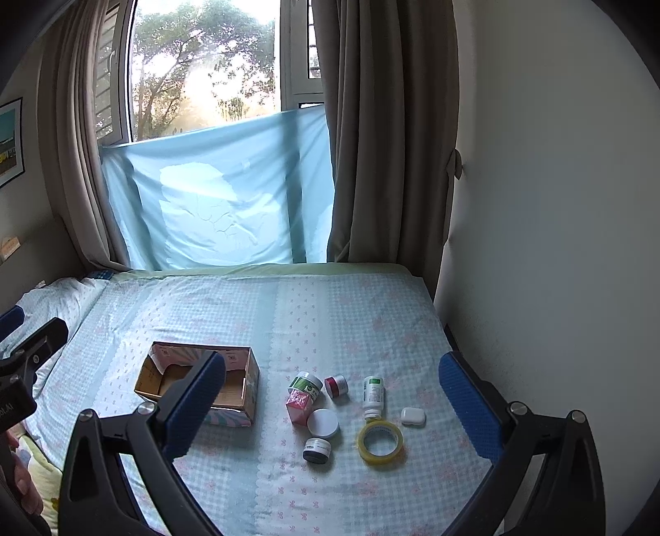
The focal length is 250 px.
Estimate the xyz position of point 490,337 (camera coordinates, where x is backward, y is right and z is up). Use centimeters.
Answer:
(-67.6, 50.9, -17.4)

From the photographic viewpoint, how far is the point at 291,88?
807 millimetres

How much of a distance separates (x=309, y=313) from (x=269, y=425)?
38.6 cm

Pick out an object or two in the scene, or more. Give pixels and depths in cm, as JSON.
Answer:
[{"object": "white bottle", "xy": [373, 393], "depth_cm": 53.7}, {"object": "small white case", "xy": [412, 417], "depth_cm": 50.4}, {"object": "white round lid", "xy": [323, 422], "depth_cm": 49.0}, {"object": "bed", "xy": [351, 322], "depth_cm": 77.8}, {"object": "yellow tape roll", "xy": [380, 442], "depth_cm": 47.5}, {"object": "pink carton", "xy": [299, 405], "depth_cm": 47.1}]

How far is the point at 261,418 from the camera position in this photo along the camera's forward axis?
52.6 cm

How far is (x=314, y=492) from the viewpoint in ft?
1.258

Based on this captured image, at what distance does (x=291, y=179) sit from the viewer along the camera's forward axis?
106.7 cm

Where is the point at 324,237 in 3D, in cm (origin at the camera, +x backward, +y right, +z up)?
(-122.7, -2.5, 22.3)

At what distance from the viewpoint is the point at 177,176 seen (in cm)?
101.1

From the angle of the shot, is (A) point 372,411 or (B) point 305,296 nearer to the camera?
(A) point 372,411

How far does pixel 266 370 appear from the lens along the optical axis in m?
0.642

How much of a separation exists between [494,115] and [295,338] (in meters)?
0.974

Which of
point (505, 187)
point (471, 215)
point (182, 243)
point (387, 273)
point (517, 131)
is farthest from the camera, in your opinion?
point (182, 243)

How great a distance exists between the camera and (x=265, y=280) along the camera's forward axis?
3.117ft

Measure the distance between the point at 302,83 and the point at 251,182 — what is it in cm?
50.7

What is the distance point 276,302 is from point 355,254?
38.7 centimetres

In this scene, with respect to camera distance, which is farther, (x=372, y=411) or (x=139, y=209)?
(x=139, y=209)

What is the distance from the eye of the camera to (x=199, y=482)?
374mm
